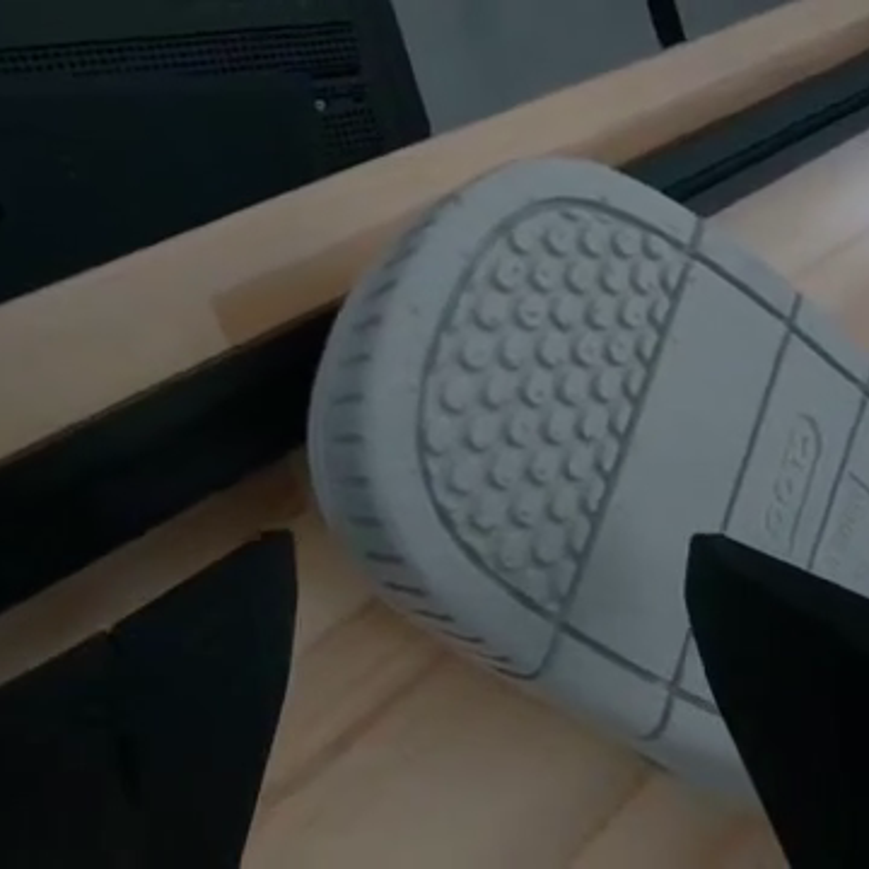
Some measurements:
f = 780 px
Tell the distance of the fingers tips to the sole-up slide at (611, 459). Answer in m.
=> 0.024
